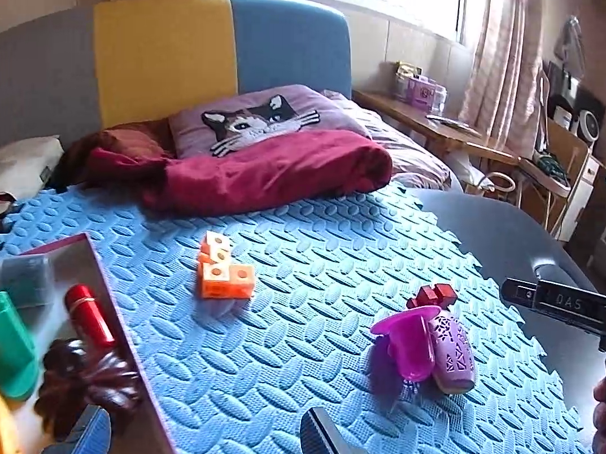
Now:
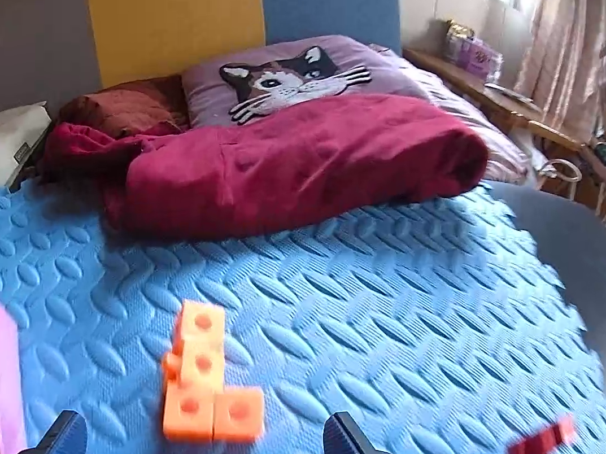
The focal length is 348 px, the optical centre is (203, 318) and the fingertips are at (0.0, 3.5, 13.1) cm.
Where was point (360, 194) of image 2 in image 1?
[302, 189]
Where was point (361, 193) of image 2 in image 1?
[303, 189]
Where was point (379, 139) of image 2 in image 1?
[315, 156]
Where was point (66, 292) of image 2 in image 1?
[124, 242]
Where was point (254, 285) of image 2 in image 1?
[241, 235]
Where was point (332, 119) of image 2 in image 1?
[287, 147]
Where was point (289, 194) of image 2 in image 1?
[259, 189]
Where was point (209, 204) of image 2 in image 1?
[213, 193]
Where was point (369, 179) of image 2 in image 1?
[307, 180]
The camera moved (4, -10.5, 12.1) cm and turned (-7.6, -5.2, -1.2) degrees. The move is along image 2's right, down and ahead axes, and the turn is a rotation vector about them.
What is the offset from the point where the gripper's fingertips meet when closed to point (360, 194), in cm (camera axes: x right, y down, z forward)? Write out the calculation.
Match in image 1: (302, 189)
Lens distortion: significant, but it mostly cancels in the depth
Without the rotation = (302, 189) rotated by (7.6, 5.2, 1.2) degrees = (348, 131)
Disparity in y = 131 − 194 = -63 px
Pixels from centre = 131 − 318 = -187 px
Depth = (focal length × move down − pixels from centre × move ahead) ÷ disparity = (348 × (-10.5) − (-187) × 12.1) ÷ (-63) = (-3654 − (-2262.7)) ÷ (-63) = -1391.3 ÷ (-63) = 22.1 cm
Right of the camera ≈ 11.3 cm
Down from the camera ≈ -8.9 cm
Offset = (right, down, depth) − fingertips = (11.3, -8.9, 22.1) − (0.0, 3.5, 13.1) = (11.3, -12.4, 9.0) cm
Between the fingers? no
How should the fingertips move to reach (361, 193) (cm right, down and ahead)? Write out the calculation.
Match in image 1: (303, 189)
Lens distortion: significant, but it mostly cancels in the depth
Without the rotation = (303, 189) rotated by (7.6, 5.2, 1.2) degrees = (349, 131)
Disparity in y = 131 − 193 = -62 px
Pixels from centre = 131 − 318 = -187 px
Depth = (focal length × move down − pixels from centre × move ahead) ÷ disparity = (348 × (-10.5) − (-187) × 12.1) ÷ (-62) = (-3654 − (-2262.7)) ÷ (-62) = -1391.3 ÷ (-62) = 22.4 cm
Right of the camera ≈ 11.5 cm
Down from the camera ≈ -9.1 cm
Offset = (right, down, depth) − fingertips = (11.5, -9.1, 22.4) − (0.0, 3.5, 13.1) = (11.5, -12.6, 9.3) cm
Between the fingers? no
